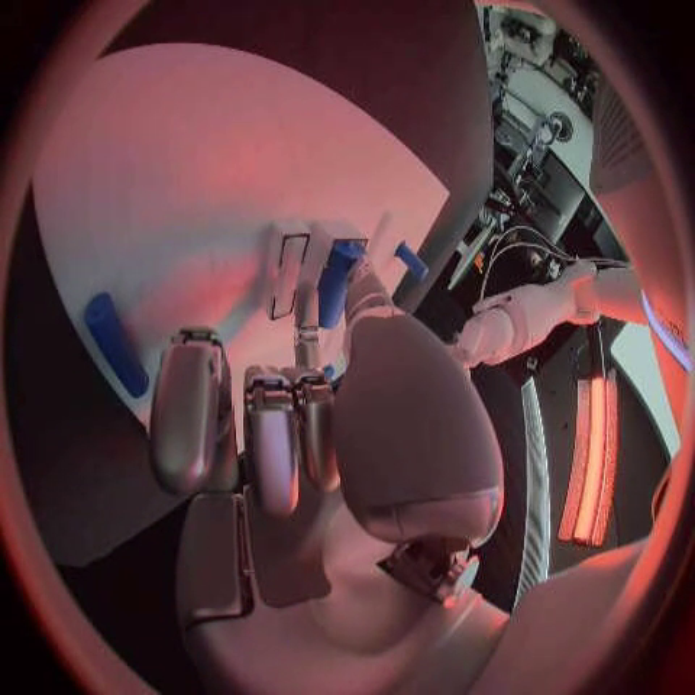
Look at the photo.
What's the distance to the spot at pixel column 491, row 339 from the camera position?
32.1 centimetres
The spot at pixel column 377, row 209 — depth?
15.9 centimetres
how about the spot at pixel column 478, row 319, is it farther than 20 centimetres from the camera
yes
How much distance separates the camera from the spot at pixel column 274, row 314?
13.4 centimetres
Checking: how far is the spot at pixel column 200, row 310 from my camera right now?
9.8 centimetres
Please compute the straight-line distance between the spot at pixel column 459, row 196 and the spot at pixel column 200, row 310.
42.2 centimetres
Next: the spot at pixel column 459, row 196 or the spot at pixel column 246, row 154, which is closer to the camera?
the spot at pixel column 246, row 154
